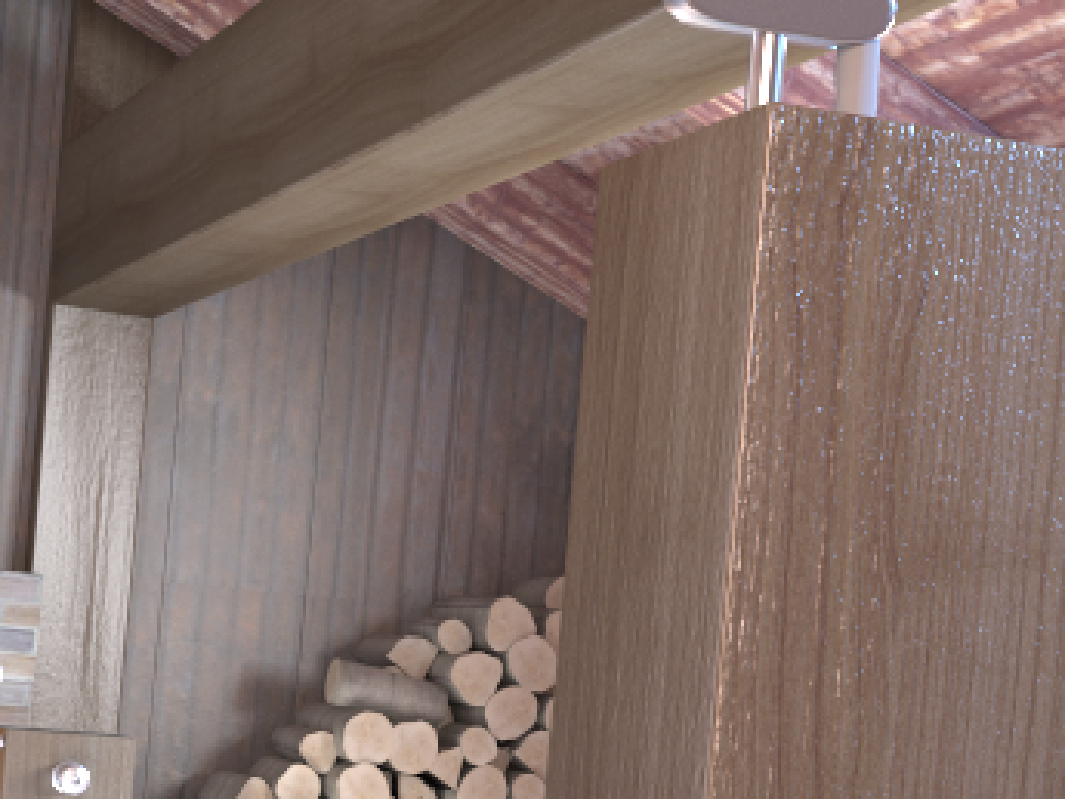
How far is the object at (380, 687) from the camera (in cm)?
689.0
